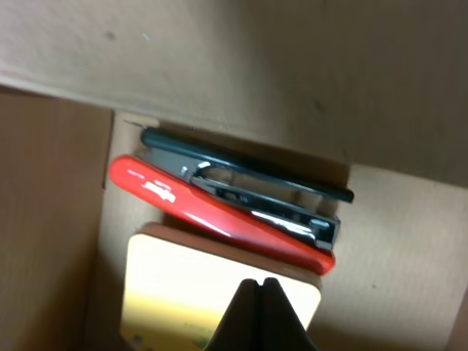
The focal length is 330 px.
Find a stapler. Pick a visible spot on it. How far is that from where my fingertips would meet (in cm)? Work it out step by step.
Where the fingertips would meet: at (254, 304), depth ≈ 9.5 cm
Stapler: at (181, 175), depth ≈ 14.3 cm
Ahead = object depth - fingertip depth = 14.3 - 9.5 = 4.8 cm
Right of the fingertips ≈ -3.1 cm
Down from the fingertips ≈ -3.8 cm
Total distance = √(ahead² + right² + down²) = √(4.8² + (-3.1)² + (-3.8)²) = 6.9 cm
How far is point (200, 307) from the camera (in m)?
0.139
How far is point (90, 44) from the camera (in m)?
0.056
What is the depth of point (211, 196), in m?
0.140
